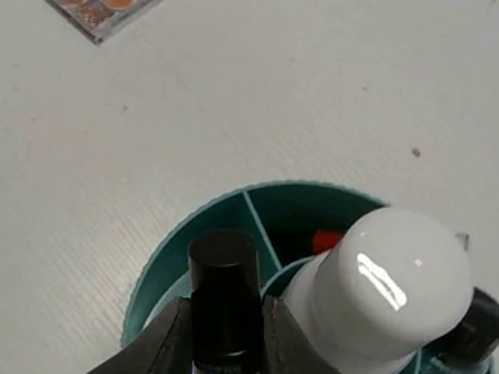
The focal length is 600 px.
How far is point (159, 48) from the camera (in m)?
0.382
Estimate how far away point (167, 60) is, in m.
0.380
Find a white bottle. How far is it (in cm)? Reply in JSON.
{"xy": [391, 290], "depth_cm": 14.2}
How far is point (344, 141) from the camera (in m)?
0.382
